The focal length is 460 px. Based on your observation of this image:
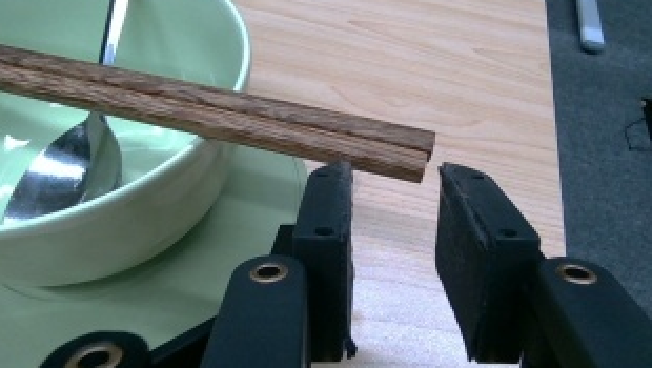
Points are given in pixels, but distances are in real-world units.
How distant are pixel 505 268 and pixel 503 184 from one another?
141 millimetres

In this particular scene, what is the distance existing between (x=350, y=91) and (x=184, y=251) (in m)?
0.118

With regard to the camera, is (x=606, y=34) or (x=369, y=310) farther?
(x=606, y=34)

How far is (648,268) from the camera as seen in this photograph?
35.66 inches

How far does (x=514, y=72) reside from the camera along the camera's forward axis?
0.255m

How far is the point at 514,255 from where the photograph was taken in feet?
0.239

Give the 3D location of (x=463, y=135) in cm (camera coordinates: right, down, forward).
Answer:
(6.8, -2.4, 22.2)

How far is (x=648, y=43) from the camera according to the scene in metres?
1.407

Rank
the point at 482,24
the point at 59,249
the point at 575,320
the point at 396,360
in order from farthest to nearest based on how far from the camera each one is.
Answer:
1. the point at 482,24
2. the point at 396,360
3. the point at 59,249
4. the point at 575,320

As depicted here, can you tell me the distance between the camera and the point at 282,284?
6.9cm

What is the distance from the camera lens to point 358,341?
0.158 metres

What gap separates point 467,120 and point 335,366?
13.9cm

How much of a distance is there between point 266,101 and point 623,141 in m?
1.296

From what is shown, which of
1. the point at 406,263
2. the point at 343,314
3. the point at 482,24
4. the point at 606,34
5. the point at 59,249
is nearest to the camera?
the point at 343,314

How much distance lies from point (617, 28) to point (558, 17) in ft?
0.647

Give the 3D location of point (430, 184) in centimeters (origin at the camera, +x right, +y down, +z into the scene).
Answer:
(4.7, 0.0, 20.2)

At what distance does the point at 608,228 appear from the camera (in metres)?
0.964

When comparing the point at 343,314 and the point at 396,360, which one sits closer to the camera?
the point at 343,314

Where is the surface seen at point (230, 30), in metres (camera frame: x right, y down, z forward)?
(-0.031, -0.051, 0.155)

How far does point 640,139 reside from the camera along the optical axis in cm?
113.4

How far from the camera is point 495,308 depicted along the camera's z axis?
0.077 metres

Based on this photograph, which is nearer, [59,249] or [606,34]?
[59,249]

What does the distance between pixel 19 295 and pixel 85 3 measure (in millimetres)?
109
